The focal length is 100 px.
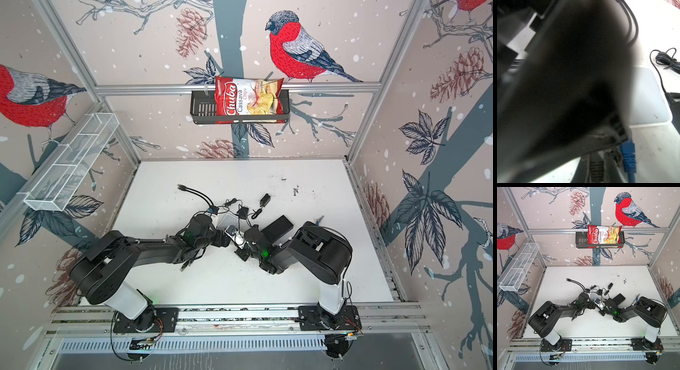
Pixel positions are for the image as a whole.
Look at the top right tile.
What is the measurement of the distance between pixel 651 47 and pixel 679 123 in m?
0.149

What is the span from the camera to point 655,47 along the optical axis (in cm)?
20.0

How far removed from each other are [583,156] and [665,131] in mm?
107

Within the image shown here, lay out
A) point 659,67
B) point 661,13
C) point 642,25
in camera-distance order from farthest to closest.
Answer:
point 661,13 > point 642,25 > point 659,67

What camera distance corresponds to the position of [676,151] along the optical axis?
0.108m

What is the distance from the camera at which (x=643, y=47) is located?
19.6 centimetres

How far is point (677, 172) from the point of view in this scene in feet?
0.324

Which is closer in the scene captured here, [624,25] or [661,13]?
[624,25]

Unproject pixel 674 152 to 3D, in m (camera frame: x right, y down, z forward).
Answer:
(0.096, 0.063, 0.107)

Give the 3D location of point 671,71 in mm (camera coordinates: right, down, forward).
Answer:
(146, -32, 170)

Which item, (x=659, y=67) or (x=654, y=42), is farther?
(x=654, y=42)

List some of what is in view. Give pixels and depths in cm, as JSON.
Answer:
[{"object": "blue plug", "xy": [628, 156], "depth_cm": 9.1}]

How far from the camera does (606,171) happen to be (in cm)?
6.3

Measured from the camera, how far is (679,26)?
25.8cm

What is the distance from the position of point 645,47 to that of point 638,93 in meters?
0.114

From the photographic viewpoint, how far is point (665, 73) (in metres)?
0.166

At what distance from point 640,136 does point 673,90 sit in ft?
0.311

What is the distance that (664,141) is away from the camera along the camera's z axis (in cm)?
11.2
